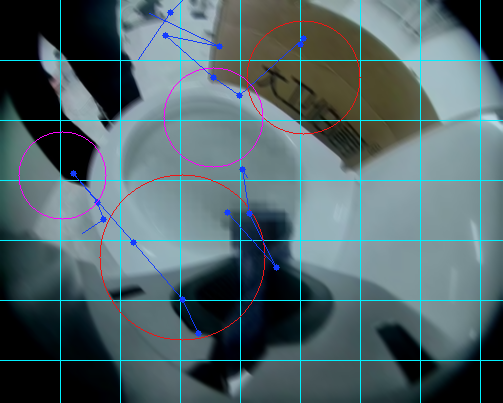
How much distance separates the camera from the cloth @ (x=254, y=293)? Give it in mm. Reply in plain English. I'd estimate 88 millimeters.
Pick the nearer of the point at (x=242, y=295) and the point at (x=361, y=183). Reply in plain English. The point at (x=242, y=295), I think.
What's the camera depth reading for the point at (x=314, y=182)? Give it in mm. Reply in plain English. 202 millimeters, roughly.
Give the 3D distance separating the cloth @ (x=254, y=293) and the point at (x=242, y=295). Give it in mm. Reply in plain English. Just about 11 millimeters.
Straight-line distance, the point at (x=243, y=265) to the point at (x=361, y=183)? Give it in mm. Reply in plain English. I'd say 246 millimeters.
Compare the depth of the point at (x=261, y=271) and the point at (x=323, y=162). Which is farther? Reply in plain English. The point at (x=323, y=162), by depth.
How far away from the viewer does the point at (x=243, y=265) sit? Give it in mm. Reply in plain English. Estimated at 91 millimeters.
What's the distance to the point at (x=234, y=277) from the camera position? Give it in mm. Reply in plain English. Its depth is about 89 millimeters.
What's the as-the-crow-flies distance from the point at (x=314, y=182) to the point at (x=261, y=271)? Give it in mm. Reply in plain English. Roughly 178 millimeters in a straight line.
